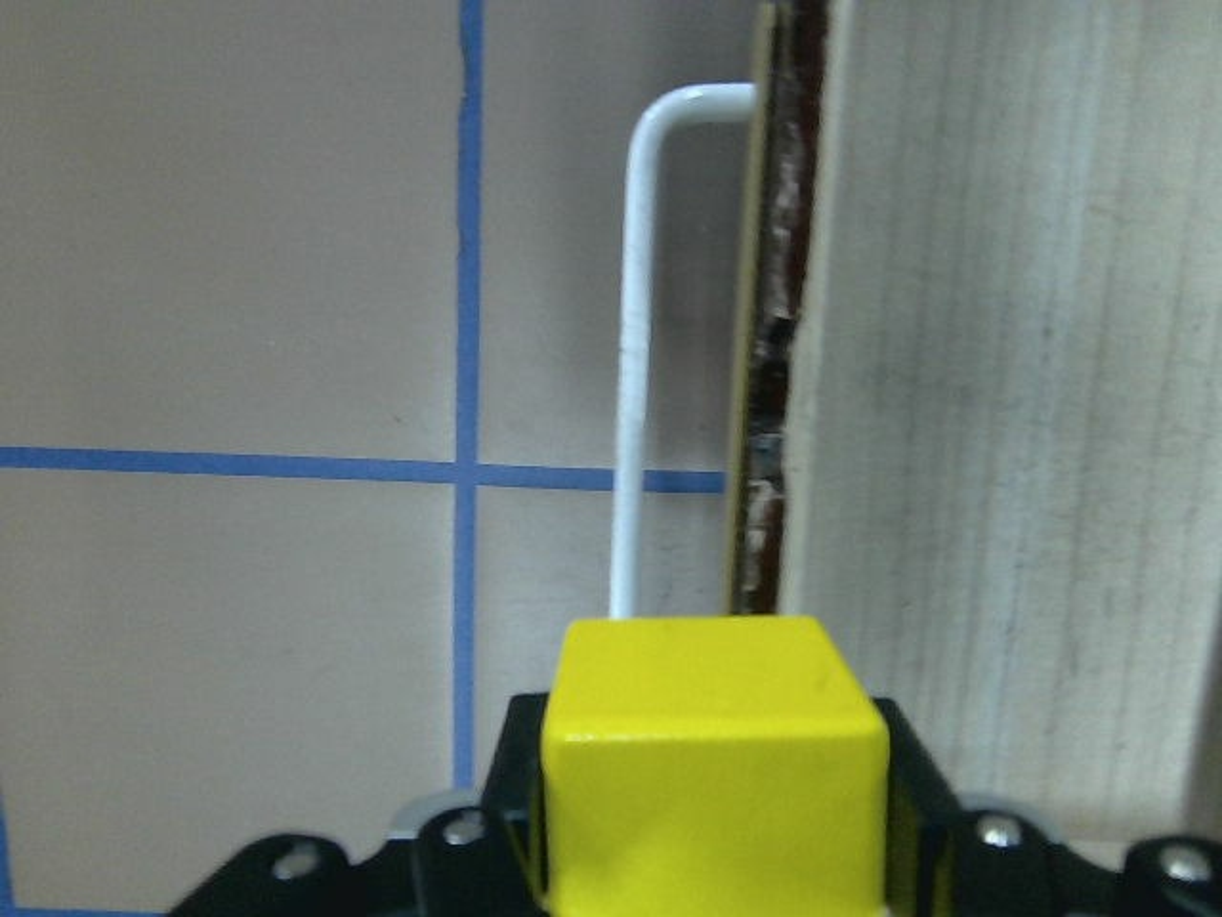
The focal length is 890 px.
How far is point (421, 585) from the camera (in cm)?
42.2
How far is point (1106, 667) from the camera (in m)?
0.289
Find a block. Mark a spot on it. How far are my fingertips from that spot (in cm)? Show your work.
Where the fingertips would meet: pixel (690, 673), depth ~ 15.9 cm
Block: pixel (715, 746), depth ~ 13.1 cm
Forward = object depth - fingertip depth = 13.1 - 15.9 = -2.8 cm
Right of the fingertips ~ 0.2 cm
Down from the fingertips ~ 0.4 cm
Total distance = sqrt(forward**2 + right**2 + down**2) = sqrt((-2.8)**2 + 0.2**2 + 0.4**2) = 2.8 cm
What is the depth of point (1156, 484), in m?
0.273
